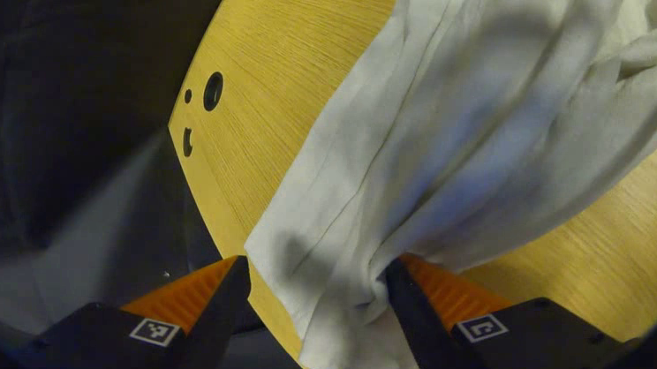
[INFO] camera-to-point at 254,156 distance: 26.0 cm.
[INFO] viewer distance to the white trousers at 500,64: 10.8 cm.
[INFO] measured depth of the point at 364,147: 17.2 cm.
